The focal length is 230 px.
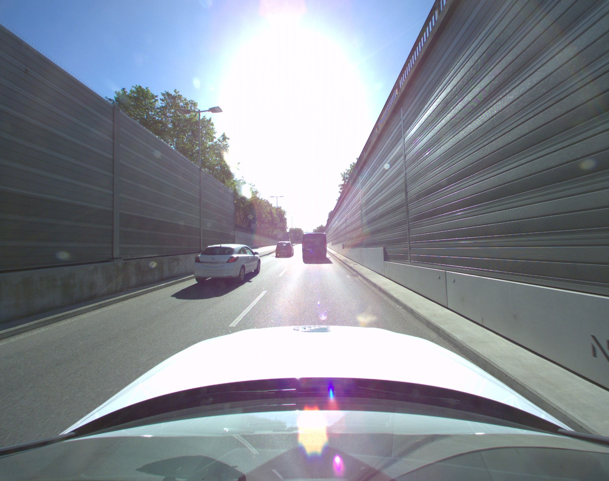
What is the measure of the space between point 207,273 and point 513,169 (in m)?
7.74

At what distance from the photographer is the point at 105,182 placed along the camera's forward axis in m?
6.30

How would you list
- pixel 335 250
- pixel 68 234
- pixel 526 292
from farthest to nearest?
pixel 335 250 → pixel 68 234 → pixel 526 292

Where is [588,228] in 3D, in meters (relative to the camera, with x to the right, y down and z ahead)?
(2.68, -0.10, 2.18)

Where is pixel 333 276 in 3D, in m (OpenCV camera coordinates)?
(1.08, 1.57, 9.81)

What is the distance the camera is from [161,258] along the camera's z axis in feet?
27.1

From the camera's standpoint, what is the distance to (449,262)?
14.6 ft

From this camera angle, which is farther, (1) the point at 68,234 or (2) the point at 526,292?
(1) the point at 68,234

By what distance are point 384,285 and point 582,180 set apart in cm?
516

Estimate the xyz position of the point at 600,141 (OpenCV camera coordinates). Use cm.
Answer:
(264, -87, 206)

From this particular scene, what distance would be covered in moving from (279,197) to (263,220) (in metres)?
40.5

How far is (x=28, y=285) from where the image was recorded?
14.4 ft

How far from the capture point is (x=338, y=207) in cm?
2284

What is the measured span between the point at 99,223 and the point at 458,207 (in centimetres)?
852

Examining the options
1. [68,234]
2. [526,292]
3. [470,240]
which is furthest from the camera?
[68,234]

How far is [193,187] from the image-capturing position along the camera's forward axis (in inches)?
433

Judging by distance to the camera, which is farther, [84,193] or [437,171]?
[84,193]

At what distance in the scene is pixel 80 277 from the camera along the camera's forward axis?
5.39 metres

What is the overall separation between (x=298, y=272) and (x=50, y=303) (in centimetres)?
796

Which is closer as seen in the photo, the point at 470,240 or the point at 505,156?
the point at 505,156

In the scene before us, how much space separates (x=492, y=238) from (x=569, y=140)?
1437mm

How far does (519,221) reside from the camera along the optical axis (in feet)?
9.47

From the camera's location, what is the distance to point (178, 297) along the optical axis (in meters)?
6.38
